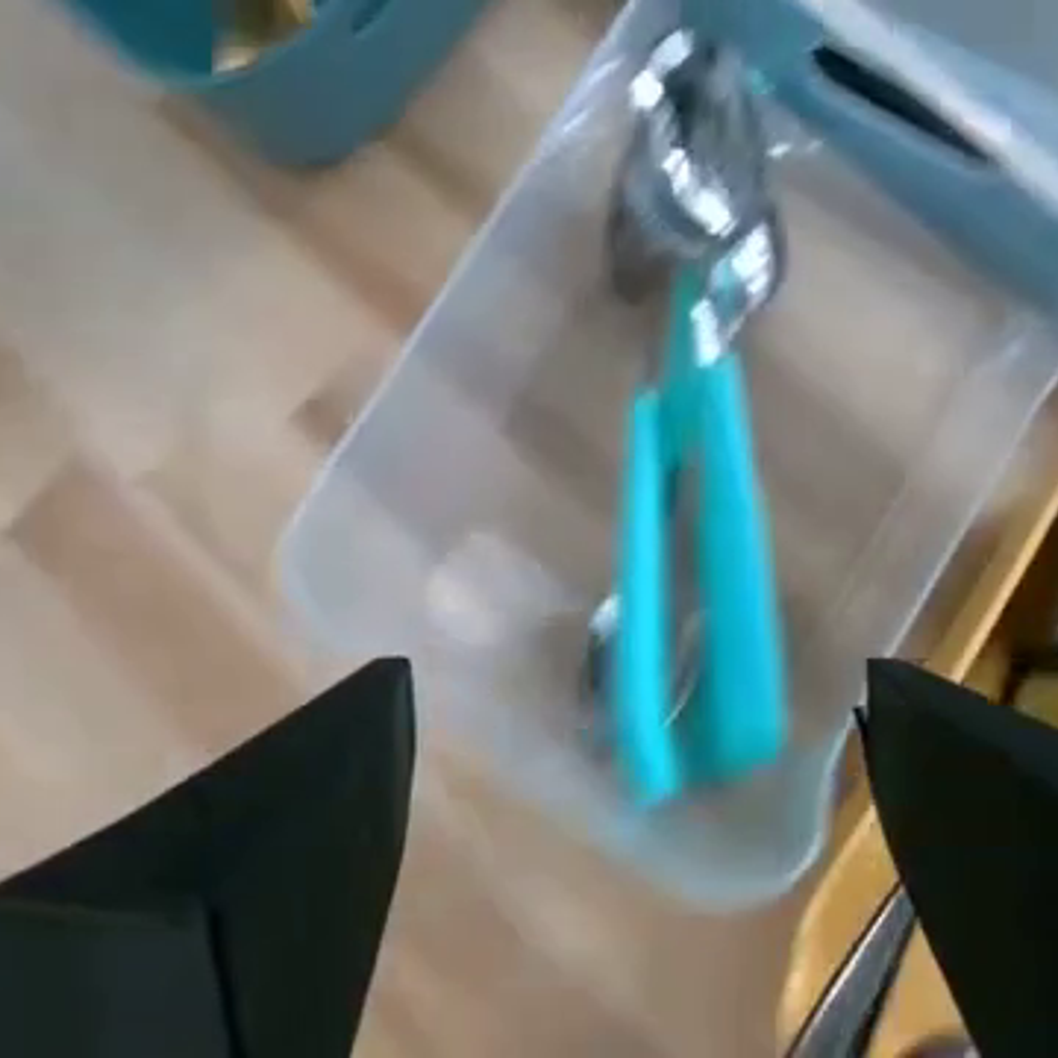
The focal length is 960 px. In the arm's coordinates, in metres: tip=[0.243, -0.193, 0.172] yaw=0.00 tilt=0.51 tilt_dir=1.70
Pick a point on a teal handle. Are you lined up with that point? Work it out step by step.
Teal handle: at (733, 730)
Going straight down, the gripper lands at: (641, 679)
Error right in the picture ≈ 0.025 m
Error up in the picture ≈ -0.013 m
Picture right, in the arm's axes = (cos(yaw), sin(yaw)) = (cos(0.00), sin(0.00)) = (1.000, 0.000)
Picture up, in the arm's axes = (-sin(yaw), cos(yaw)) = (0.000, 1.000)
Move = error right × picture right + error up × picture up = 0.025 × (1.000, 0.000) + (-0.013) × (0.000, 1.000) = (0.025, -0.013) m
Target = tip + move = (0.243, -0.193) + (0.025, -0.013) = (0.268, -0.206) m
Distance to move = √(0.025² + (-0.013)²) = 0.028 m
Lined up (within 0.02 m)? 0.028 ≥ 0.02, so no
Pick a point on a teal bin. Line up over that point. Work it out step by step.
Teal bin: at (310, 104)
Going straight down, the gripper lands at: (641, 679)
Error right in the picture ≈ -0.089 m
Error up in the picture ≈ 0.156 m
Picture right, in the arm's axes = (cos(yaw), sin(yaw)) = (cos(0.00), sin(0.00)) = (1.000, 0.000)
Picture up, in the arm's axes = (-sin(yaw), cos(yaw)) = (0.000, 1.000)
Move = error right × picture right + error up × picture up = -0.089 × (1.000, 0.000) + 0.156 × (0.000, 1.000) = (-0.089, 0.156) m
Target = tip + move = (0.243, -0.193) + (-0.089, 0.156) = (0.154, -0.037) m
Distance to move = √((-0.089)² + 0.156²) = 0.180 m
Lined up before moving (within 0.02 m)? 0.180 ≥ 0.02, so no
